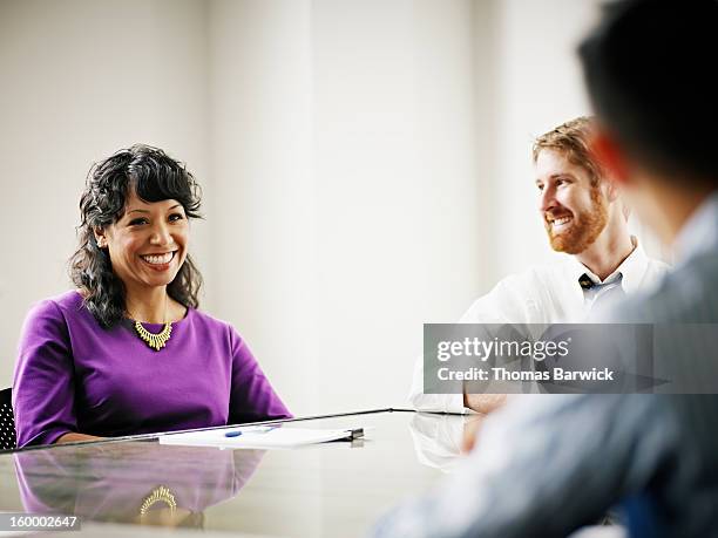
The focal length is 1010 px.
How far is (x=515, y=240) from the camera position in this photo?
4305mm

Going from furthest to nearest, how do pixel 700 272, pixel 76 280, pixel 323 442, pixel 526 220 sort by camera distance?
pixel 526 220
pixel 76 280
pixel 323 442
pixel 700 272

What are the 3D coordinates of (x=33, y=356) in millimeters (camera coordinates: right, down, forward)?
(-705, 191, 2178)

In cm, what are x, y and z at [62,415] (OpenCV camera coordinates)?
(-63, 31, 212)

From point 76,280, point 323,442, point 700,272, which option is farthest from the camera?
point 76,280

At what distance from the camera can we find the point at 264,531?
97 centimetres

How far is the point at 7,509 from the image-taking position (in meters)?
1.14

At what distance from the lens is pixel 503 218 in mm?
4371

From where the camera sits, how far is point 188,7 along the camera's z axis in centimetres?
454

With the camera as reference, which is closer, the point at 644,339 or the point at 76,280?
the point at 644,339

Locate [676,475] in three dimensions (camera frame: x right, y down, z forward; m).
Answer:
(0.15, 0.10, 0.47)

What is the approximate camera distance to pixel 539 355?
2.48m

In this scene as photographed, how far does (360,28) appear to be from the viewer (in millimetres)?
4301

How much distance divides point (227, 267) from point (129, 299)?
2195mm

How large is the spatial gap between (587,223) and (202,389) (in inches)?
42.5

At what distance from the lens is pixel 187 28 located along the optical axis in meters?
4.52

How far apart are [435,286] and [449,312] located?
127mm

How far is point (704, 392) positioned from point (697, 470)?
4 centimetres

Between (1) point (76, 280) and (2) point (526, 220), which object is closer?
(1) point (76, 280)

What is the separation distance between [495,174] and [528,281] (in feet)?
6.06

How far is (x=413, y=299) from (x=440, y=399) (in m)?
2.07

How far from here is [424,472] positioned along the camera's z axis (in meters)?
1.32
